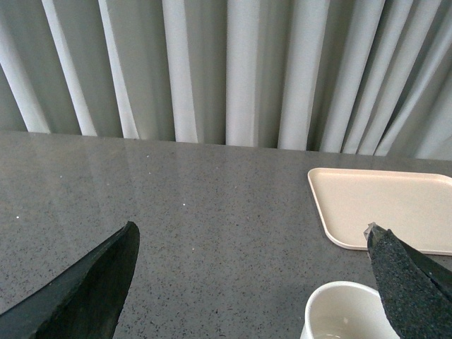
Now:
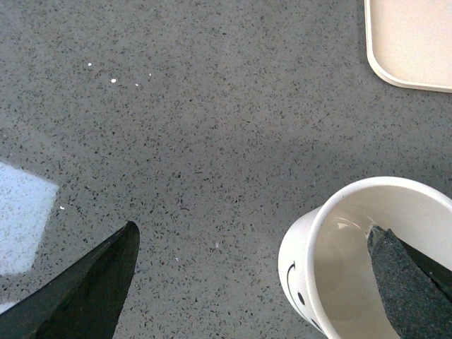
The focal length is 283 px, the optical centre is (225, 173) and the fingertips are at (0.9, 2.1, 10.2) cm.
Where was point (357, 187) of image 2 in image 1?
[327, 288]
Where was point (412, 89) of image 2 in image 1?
[359, 250]
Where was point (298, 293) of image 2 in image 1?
out of view
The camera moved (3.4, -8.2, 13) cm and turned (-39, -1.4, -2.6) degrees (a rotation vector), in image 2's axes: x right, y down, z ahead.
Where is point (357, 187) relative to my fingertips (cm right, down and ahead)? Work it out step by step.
Same point in image 1: (327, 288)
Lens distortion: small
Without the rotation = (327, 288) rotated by (39, 1.4, 2.6) degrees = (330, 92)
Disparity in y = 92 - 187 = -95 px
Pixels from centre = 92 - 173 = -81 px
Depth = (focal length · move down - pixels from centre · move ahead) / disparity = (283 · (-8.2) - (-81) · 13) / (-95) = (-2320.6 - (-1053)) / (-95) = -1267.6 / (-95) = 13.3 cm
Right of the camera = (x - centre x) · depth / focal length = (357 - 225) · 13.3 / 283 = 6.2 cm
Down from the camera = (y - centre y) · depth / focal length = (187 - 173) · 13.3 / 283 = 0.7 cm
Offset = (right, down, depth) - fingertips = (6.2, 0.7, 13.3) - (0.9, 2.1, 10.2) = (5.3, -1.4, 3.1) cm
Between the fingers? no
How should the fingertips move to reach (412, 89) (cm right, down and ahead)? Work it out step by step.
Same point in image 1: (359, 250)
Lens distortion: small
Without the rotation = (359, 250) rotated by (39, 1.4, 2.6) degrees = (375, 55)
Disparity in x = 375 - 412 = -37 px
Pixels from centre = 375 - 225 = 150 px
Depth = (focal length · move right - pixels from centre · move ahead) / disparity = (283 · 3.4 - 150 · 13) / (-37) = (962.2 - 1950) / (-37) = -987.8 / (-37) = 26.7 cm
Right of the camera ≈ 17.9 cm
Down from the camera ≈ -8.1 cm
Offset = (right, down, depth) - fingertips = (17.9, -8.1, 26.7) - (0.9, 2.1, 10.2) = (17.0, -10.2, 16.5) cm
Between the fingers? no
